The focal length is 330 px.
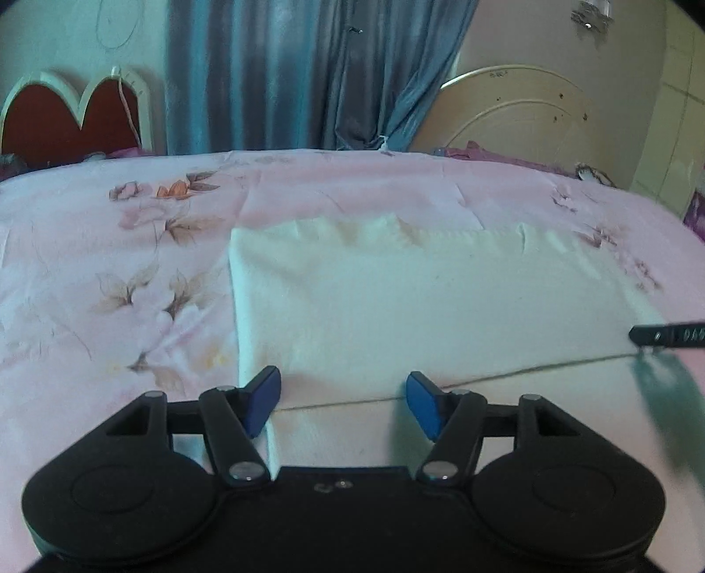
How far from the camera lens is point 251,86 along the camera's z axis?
1.147m

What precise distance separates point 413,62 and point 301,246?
1.451 m

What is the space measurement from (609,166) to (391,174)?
2.383 m

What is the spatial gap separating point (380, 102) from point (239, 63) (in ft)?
2.166

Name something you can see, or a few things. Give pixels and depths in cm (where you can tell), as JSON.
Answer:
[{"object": "pink flowered bed", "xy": [110, 273], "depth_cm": 20.4}, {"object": "heart-shaped headboard", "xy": [75, 115]}]

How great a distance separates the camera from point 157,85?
1.049 meters

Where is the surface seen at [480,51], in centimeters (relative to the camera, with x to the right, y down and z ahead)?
(67.1, -120.8, 116.1)

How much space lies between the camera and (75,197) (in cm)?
28.8

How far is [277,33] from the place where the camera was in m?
1.010

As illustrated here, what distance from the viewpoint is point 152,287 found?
0.202m

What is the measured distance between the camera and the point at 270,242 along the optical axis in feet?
0.784

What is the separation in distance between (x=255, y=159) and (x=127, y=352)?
29.7cm

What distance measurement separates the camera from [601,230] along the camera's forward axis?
0.384m

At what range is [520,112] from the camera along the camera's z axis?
1.377m

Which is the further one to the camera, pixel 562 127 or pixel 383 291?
pixel 562 127

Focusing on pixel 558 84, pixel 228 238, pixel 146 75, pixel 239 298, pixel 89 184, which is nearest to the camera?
pixel 239 298

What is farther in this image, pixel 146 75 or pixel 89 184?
pixel 146 75

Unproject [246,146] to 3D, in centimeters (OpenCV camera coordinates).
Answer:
(-44.1, -68.9, 132.5)
